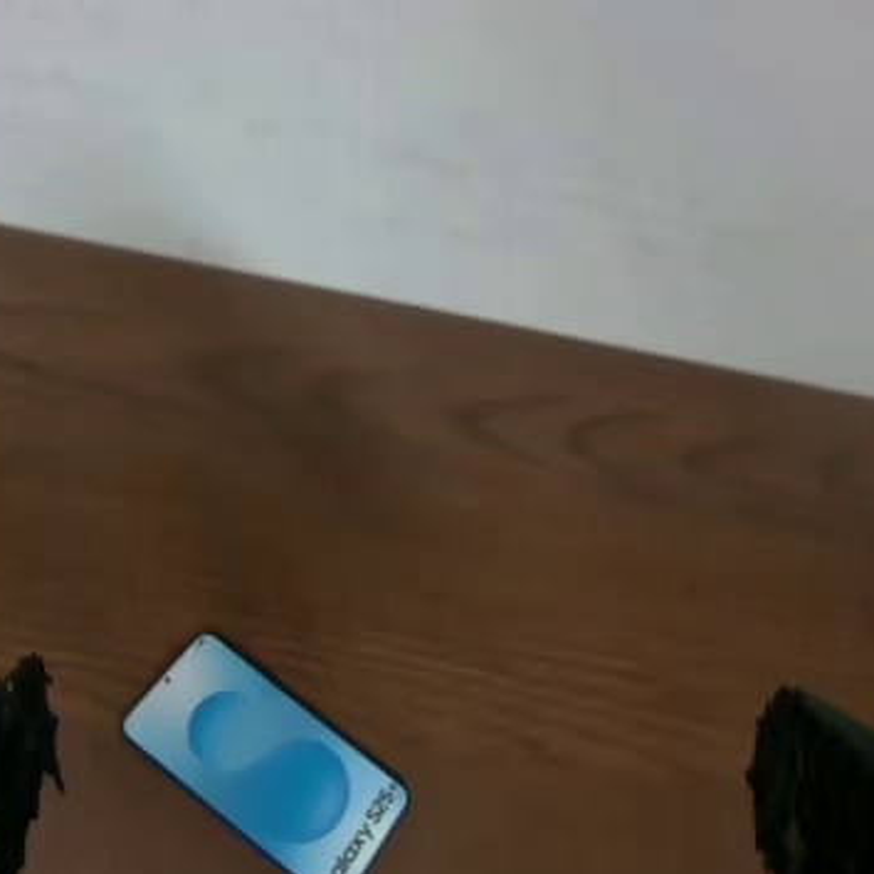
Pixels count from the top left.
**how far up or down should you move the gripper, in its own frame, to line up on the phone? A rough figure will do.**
Target offset 29 cm down.

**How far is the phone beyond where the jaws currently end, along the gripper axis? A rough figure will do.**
Estimated 26 cm.

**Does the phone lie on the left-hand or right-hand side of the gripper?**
I'm going with left.

